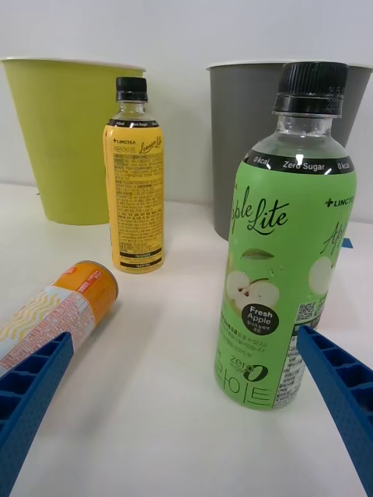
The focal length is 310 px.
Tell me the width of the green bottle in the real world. 5.8 centimeters
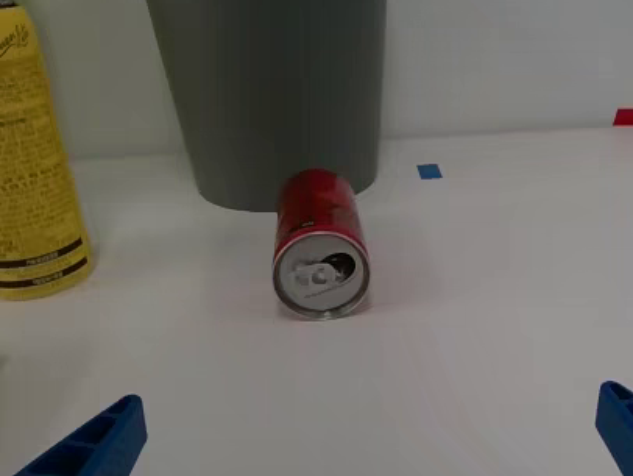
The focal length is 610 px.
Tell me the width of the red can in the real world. 4.8 centimeters
